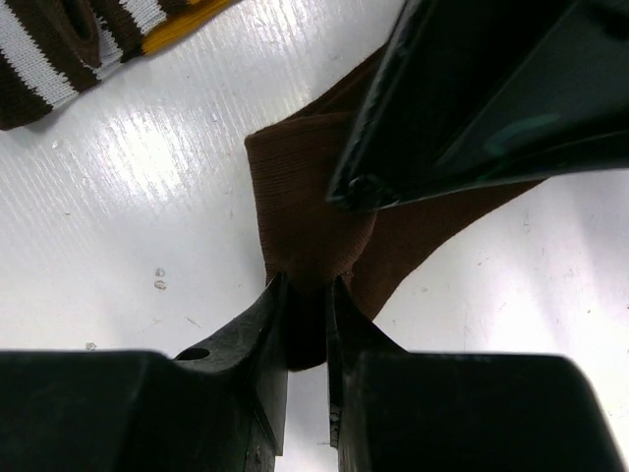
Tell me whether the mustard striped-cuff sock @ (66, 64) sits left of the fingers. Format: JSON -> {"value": true}
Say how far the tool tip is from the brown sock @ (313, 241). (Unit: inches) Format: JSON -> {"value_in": 1.0}
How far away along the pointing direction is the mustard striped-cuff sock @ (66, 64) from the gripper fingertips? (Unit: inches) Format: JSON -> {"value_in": 1.9}
